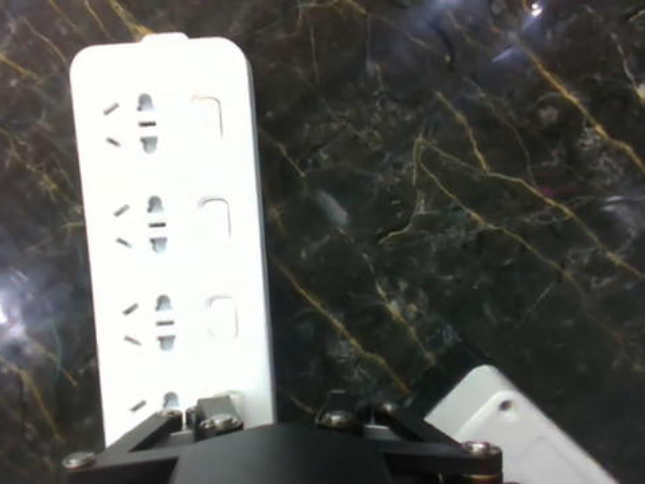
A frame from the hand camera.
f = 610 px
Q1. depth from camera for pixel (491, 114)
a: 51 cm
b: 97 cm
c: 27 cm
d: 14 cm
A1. c

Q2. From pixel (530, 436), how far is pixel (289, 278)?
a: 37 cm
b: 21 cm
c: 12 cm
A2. c

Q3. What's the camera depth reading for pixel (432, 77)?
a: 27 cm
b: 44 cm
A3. a

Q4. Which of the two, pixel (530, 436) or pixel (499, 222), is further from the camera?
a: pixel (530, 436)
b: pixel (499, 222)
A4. b

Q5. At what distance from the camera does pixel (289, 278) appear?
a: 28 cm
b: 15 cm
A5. a

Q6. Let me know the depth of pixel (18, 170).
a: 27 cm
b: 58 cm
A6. a

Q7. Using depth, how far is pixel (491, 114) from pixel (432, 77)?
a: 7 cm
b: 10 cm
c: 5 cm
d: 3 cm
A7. d

